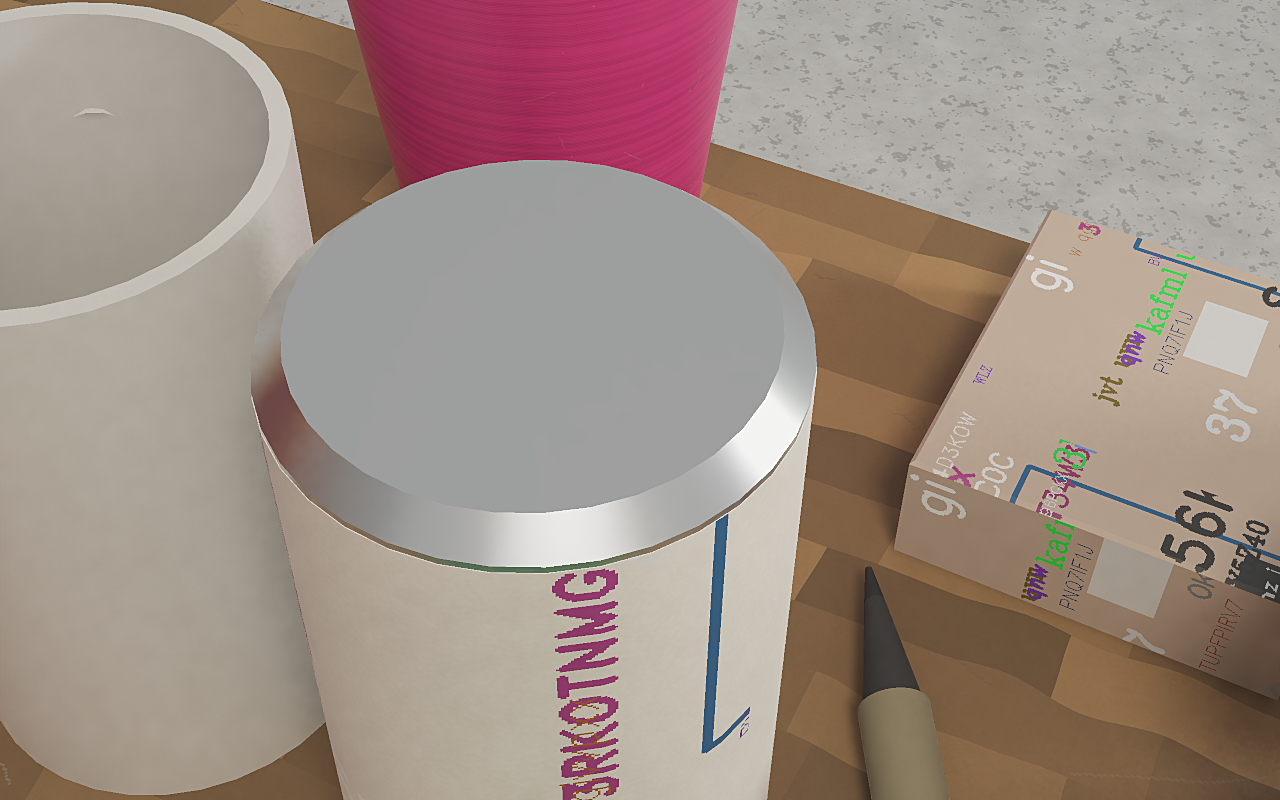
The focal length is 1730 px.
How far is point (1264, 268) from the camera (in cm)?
153.5
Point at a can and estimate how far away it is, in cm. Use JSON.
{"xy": [541, 485], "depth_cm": 18.3}
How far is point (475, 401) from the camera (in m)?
0.19
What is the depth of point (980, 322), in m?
0.38
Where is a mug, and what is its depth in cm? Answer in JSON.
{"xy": [142, 401], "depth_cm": 23.0}
